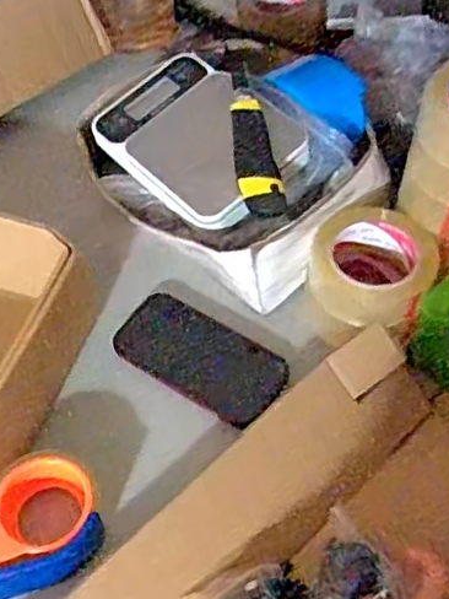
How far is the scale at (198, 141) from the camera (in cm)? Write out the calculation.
Edge pixels: (116, 98), (247, 215)
Physical size across the line of sight ≈ 18.1 cm
Apparent size = sqrt((247 - 116)^2 + (215 - 98)^2) = 176 px
Focal length ≈ 720 px
Distance from the camera = focal length * physical size / apparent size = 720 * 18.1 / 176 = 74.0 cm
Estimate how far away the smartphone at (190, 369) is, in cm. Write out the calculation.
Edge pixels: (132, 313), (273, 401)
Physical size across the line of sight ≈ 15.9 cm
Apparent size = sqrt((273 - 132)^2 + (401 - 313)^2) = 166 px
Distance from the camera = focal length * physical size / apparent size = 720 * 15.9 / 166 = 69.0 cm
